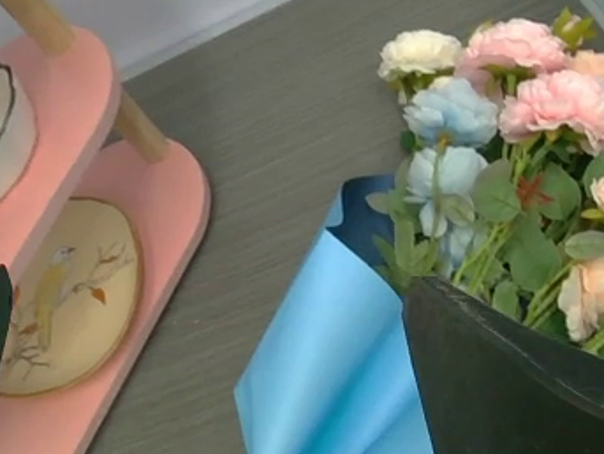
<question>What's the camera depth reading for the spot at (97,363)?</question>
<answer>55.9 centimeters</answer>
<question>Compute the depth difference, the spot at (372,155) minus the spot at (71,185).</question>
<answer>15.4 centimeters</answer>
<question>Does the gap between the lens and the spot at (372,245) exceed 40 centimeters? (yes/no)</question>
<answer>Yes</answer>
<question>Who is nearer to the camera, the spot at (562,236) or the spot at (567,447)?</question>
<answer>The spot at (567,447)</answer>
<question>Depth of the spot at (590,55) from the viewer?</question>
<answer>52.3 centimeters</answer>
